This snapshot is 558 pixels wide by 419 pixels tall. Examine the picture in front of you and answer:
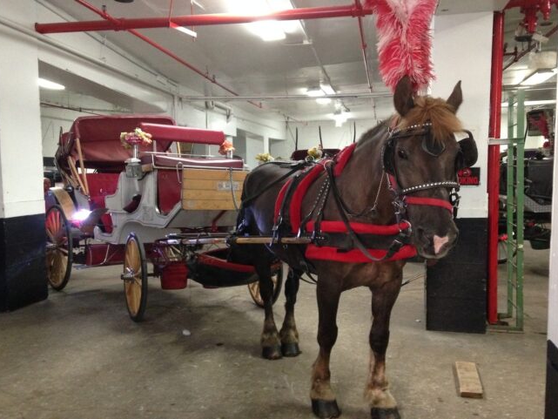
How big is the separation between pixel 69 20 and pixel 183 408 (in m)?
5.88

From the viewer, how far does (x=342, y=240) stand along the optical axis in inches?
85.1

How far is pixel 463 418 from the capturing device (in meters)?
2.36

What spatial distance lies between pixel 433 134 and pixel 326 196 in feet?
2.54

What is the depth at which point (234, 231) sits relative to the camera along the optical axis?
351cm

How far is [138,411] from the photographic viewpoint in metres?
2.46

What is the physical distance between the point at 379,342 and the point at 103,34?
6801 mm

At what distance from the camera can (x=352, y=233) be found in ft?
6.93

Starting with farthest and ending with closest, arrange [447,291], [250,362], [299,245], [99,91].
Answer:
[99,91]
[447,291]
[250,362]
[299,245]

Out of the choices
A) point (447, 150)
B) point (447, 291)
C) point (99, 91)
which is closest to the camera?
point (447, 150)

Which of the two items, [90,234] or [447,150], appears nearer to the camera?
[447,150]

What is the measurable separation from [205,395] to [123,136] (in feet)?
8.84

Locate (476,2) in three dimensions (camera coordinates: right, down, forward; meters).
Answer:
(1.65, -1.73, 3.40)

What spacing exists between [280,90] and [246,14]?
7238 millimetres

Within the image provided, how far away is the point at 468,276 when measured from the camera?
3.69 meters

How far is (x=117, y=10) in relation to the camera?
19.5 ft

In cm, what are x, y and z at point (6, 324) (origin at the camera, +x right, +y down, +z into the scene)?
(-274, 115, 406)

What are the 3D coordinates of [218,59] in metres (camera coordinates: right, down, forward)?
(-1.26, -3.14, 8.50)

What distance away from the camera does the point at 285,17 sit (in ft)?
14.6

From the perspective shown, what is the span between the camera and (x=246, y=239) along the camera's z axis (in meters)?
2.71

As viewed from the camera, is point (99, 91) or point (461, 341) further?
point (99, 91)

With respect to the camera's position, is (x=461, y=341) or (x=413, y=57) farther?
(x=461, y=341)

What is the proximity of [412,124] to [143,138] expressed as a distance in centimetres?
300
